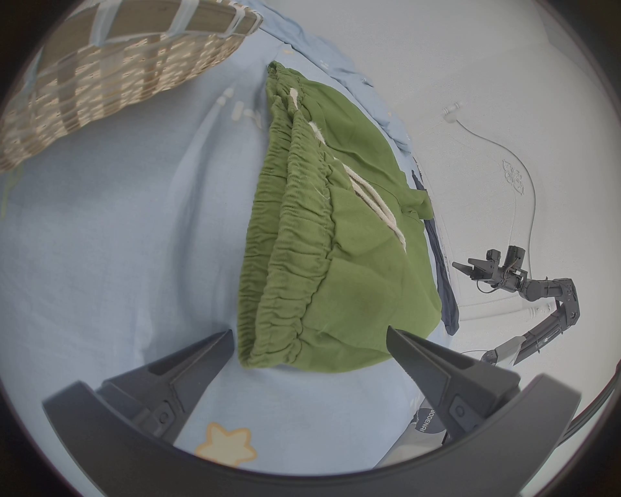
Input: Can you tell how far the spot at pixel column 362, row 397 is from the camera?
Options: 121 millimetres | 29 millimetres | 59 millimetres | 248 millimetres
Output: 121 millimetres
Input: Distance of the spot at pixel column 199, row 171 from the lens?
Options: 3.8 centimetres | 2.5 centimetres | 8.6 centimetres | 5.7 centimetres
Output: 8.6 centimetres
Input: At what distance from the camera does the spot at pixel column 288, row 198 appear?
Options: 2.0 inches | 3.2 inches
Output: 3.2 inches
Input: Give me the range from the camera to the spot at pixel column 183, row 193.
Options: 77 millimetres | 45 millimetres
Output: 77 millimetres
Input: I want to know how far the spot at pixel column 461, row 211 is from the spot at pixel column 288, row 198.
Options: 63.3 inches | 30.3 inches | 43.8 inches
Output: 43.8 inches
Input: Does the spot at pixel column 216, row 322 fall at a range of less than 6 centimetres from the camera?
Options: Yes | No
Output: No
